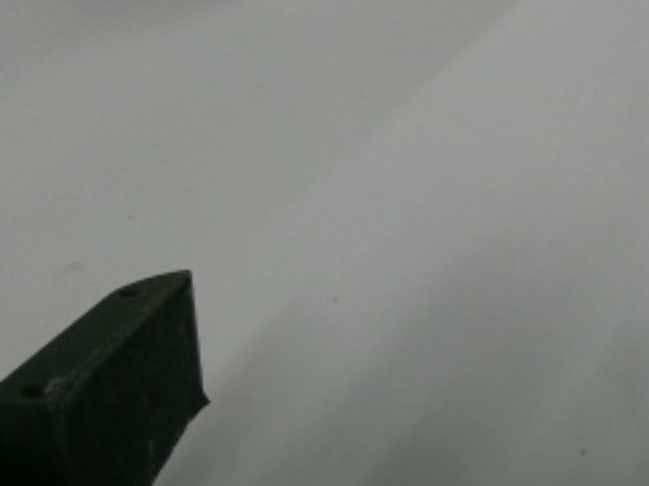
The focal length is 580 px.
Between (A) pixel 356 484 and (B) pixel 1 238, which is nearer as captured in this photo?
(A) pixel 356 484

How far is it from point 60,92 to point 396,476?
194mm

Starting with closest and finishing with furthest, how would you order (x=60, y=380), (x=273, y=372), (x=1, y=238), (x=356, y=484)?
(x=60, y=380)
(x=356, y=484)
(x=273, y=372)
(x=1, y=238)

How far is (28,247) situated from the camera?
0.191m

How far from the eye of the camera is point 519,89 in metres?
0.186

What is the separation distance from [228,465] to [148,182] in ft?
0.326

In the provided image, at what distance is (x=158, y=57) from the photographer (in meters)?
0.237

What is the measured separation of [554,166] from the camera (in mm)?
164

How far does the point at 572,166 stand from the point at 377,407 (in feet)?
0.295

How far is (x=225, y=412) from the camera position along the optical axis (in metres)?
0.143

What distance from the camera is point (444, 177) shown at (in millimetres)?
171

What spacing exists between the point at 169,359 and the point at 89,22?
0.220 meters

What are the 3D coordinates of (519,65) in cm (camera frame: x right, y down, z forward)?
(6.7, -6.1, 19.3)

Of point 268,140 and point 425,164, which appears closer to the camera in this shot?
point 425,164

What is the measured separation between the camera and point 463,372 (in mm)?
135

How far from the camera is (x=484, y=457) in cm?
12.2

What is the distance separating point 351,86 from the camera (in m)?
0.203

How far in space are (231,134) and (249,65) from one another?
0.036 m

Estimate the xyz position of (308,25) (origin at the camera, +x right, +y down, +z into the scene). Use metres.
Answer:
(-0.005, -0.085, 0.230)

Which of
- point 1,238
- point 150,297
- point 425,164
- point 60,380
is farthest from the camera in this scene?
point 1,238

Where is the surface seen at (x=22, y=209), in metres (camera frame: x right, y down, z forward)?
(-0.097, -0.011, 0.201)

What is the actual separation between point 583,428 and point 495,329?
3.1 cm

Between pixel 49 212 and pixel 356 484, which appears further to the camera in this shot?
pixel 49 212
